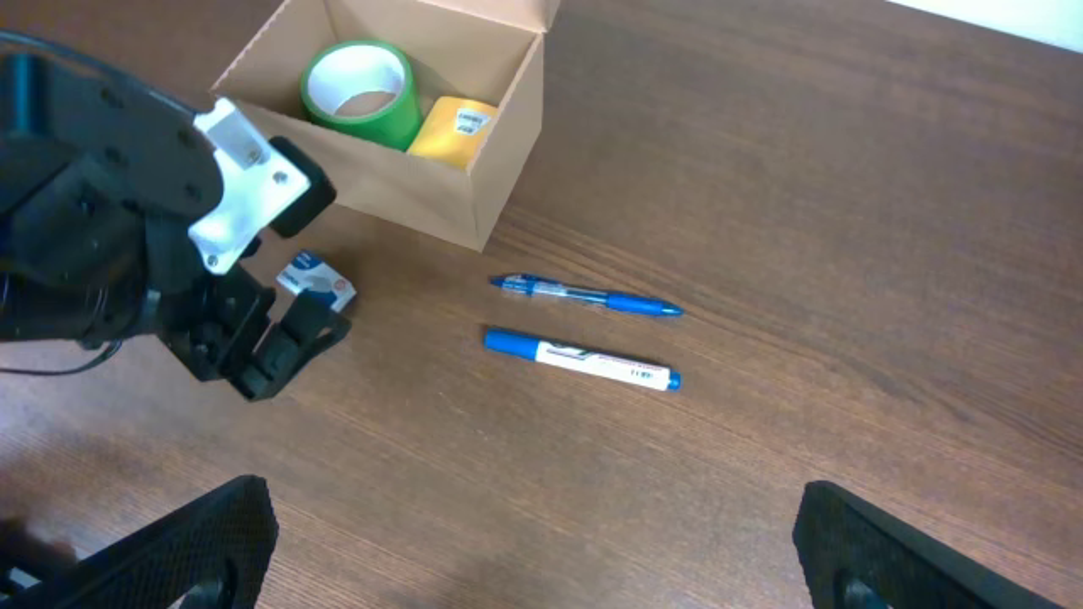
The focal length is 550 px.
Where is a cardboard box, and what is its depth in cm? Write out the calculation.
Pixel: (471, 41)
Edge pixels: (255, 35), (538, 132)
Apparent span = √((538 − 255)² + (132 − 35)²) = 299 px
Physical span ≈ 21.7 cm
Distance from the camera = focal length × physical span / apparent span = 550 × 21.7 / 299 = 39.9 cm
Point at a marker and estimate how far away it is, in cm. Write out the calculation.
Pixel: (513, 344)
Edge pixels: (486, 338), (681, 383)
Apparent span = √((681 − 486)² + (383 − 338)²) = 200 px
Physical span ≈ 13.9 cm
Distance from the camera = focal length × physical span / apparent span = 550 × 13.9 / 200 = 38.2 cm
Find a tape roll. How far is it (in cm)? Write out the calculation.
Pixel: (359, 68)
Edge pixels: (306, 70), (418, 104)
Apparent span = √((418 − 306)² + (104 − 70)²) = 117 px
Physical span ≈ 9.4 cm
Distance from the camera = focal length × physical span / apparent span = 550 × 9.4 / 117 = 44.2 cm
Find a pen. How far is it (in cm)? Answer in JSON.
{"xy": [525, 285], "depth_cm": 41.4}
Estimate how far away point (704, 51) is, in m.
0.527
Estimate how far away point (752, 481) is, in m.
0.365
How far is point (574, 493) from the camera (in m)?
0.361
